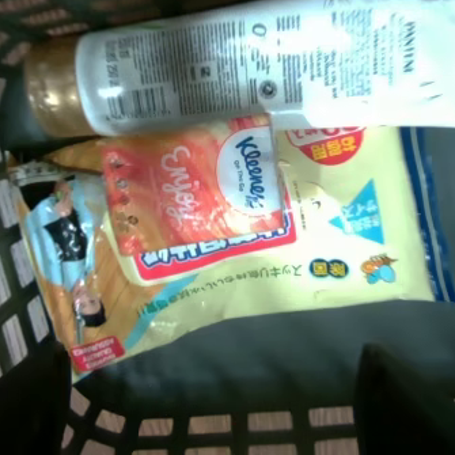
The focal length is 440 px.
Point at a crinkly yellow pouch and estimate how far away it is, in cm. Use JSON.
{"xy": [356, 250], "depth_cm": 22.4}
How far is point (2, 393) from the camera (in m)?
0.075
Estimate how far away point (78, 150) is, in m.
0.226
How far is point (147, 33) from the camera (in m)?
0.195
